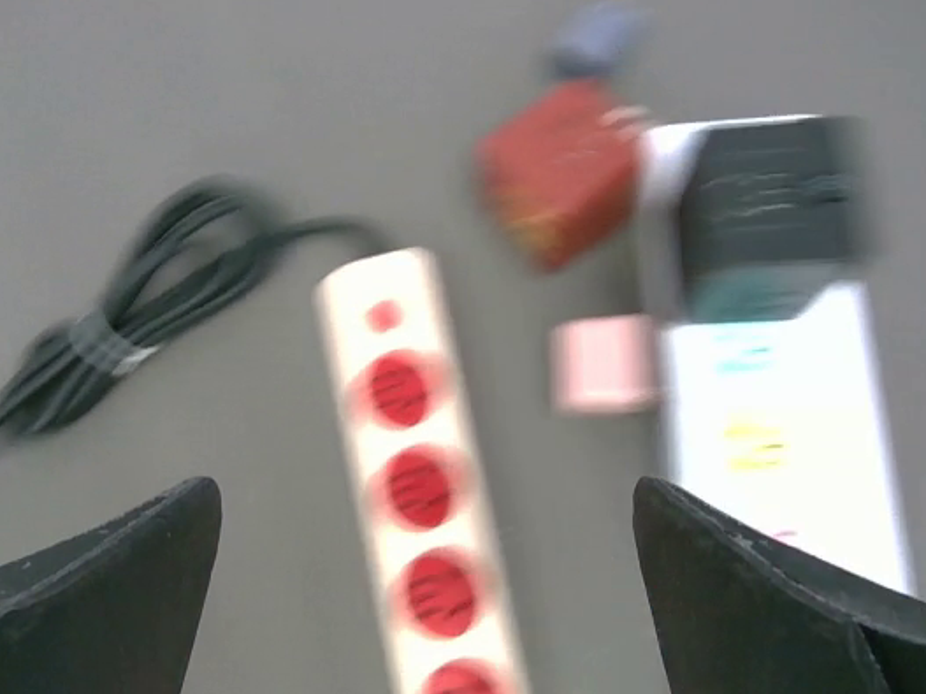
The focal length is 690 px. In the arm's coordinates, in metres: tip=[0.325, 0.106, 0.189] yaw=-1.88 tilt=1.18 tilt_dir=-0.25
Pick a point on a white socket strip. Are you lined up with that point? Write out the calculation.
White socket strip: pixel (455, 668)
Where the gripper would land, going straight down: (477, 548)
Gap right in the picture ≈ -0.010 m
Gap up in the picture ≈ -0.047 m
Picture right, in the arm's axes = (cos(yaw), sin(yaw)) = (cos(-1.88), sin(-1.88)) = (-0.304, -0.953)
Picture up, in the arm's axes = (-sin(yaw), cos(yaw)) = (0.953, -0.304)
Move = gap right · picture right + gap up · picture up = -0.010 · (-0.304, -0.953) + (-0.047) · (0.953, -0.304) = (-0.042, 0.024) m
New position = tip + move = (0.325, 0.106) + (-0.042, 0.024) = (0.283, 0.130) m
Length of the move = √((-0.042)² + 0.024²) = 0.048 m
Lined up (within 0.02 m)? 0.048 ≥ 0.02, so no
